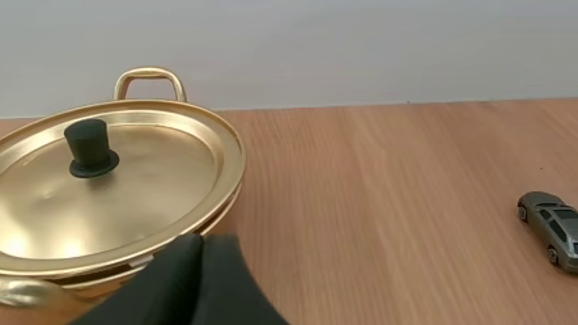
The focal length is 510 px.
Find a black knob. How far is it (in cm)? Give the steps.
Location: (93, 150)
Edges: (87, 120), (96, 175)
Size in the image = √((96 - 87)² + (175 - 120)²) = 56 px
Physical size ≈ 3.0 cm
Distance = focal length × physical size / size in the image = 510 × 3.0 / 56 = 27.3 cm
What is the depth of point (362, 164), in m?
0.410
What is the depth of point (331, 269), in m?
0.313
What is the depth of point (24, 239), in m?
0.245
